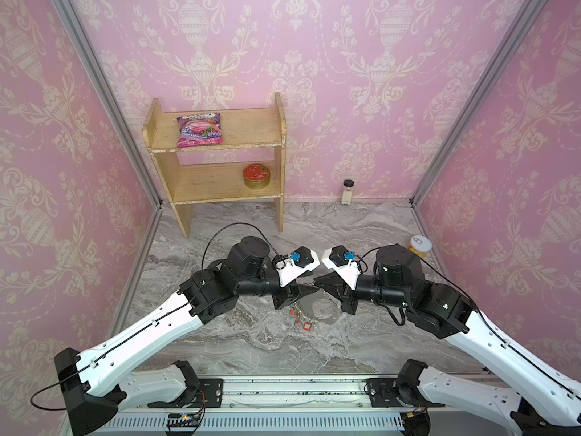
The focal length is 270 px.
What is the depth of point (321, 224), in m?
1.150
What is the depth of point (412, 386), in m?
0.632
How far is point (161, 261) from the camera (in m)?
1.036
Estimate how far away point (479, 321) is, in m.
0.442
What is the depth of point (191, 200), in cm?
94.9
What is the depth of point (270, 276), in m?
0.547
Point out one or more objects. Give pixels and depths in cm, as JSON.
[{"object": "red gold round tin", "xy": [256, 177], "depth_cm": 96.5}, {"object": "spice jar black lid", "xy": [348, 184], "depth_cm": 117.3}, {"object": "wooden two-tier shelf", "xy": [186, 185], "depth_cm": 99.0}, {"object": "aluminium base rail", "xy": [224, 392], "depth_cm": 76.4}]
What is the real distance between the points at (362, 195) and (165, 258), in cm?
90.3
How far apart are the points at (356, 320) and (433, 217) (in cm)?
60.3
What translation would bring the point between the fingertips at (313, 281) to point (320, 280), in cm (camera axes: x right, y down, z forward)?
1.3, -0.6, -1.6
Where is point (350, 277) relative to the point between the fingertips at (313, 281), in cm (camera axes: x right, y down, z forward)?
6.6, -2.2, -6.2
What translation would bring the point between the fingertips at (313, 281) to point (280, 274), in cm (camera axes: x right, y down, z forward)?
-8.0, -2.8, -6.6
